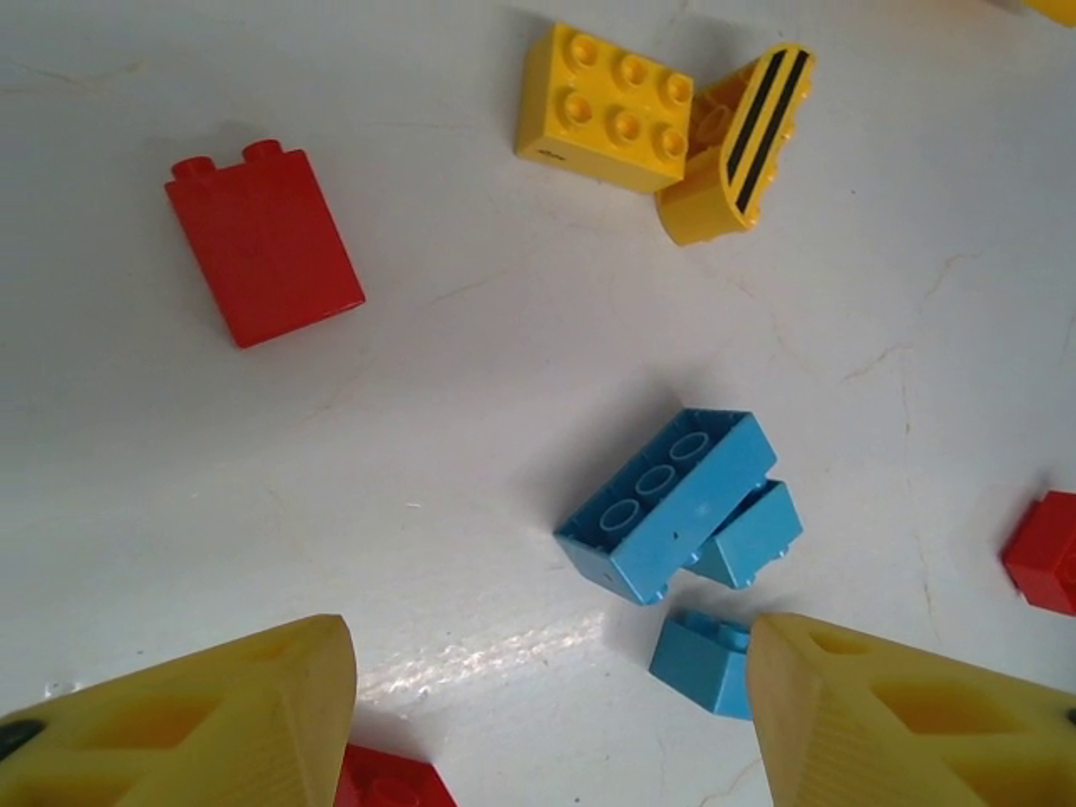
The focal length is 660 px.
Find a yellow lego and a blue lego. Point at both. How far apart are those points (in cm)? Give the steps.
Yellow lego: at (602, 113), depth ≈ 18.4 cm
Blue lego: at (648, 522), depth ≈ 18.0 cm
Gap across the image ≈ 11.4 cm
Depth gap = 18.4 - 18.0 = 0.4 cm
Straight-line distance = √(gap across the image² + depth gap²) = √(11.4² + 0.4²) = 11.4 cm
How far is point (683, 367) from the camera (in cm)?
22.3
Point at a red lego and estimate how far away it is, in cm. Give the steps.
Position in the image: (256, 219)
Opposite edges: (234, 167), (300, 327)
Span in the image = √((300 - 234)² + (327 - 167)²) = 173 px
Actual span ≈ 3.8 cm
Depth = focal length × actual span / span in the image = 660 × 3.8 / 173 = 14.5 cm
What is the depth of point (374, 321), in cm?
17.7
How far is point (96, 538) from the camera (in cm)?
15.0
